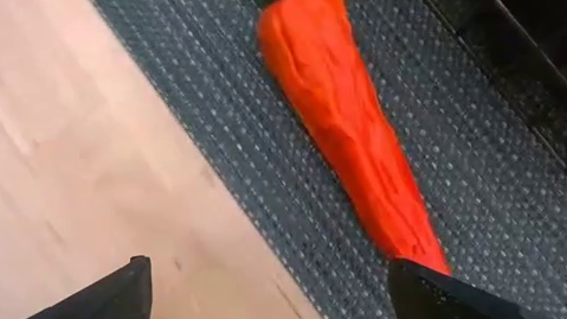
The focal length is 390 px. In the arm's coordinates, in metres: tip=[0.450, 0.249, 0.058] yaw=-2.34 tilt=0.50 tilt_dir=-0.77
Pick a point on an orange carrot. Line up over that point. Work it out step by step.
Orange carrot: at (310, 53)
Where the gripper would land: (263, 266)
Offset right in the image ≈ 0.018 m
Offset up in the image ≈ 0.086 m
Image right, in the arm's axes = (cos(yaw), sin(yaw)) = (cos(-2.34), sin(-2.34)) = (-0.696, -0.718)
Image up, in the arm's axes = (-sin(yaw), cos(yaw)) = (0.718, -0.696)
Move = offset right × image right + offset up × image up = 0.018 × (-0.696, -0.718) + 0.086 × (0.718, -0.696) = (0.049, -0.073) m
New position = tip + move = (0.450, 0.249) + (0.049, -0.073) = (0.499, 0.176) m
Length of the move = √(0.049² + (-0.073)²) = 0.088 m
Lined up before moving (within 0.02 m)? 0.088 ≥ 0.02, so no
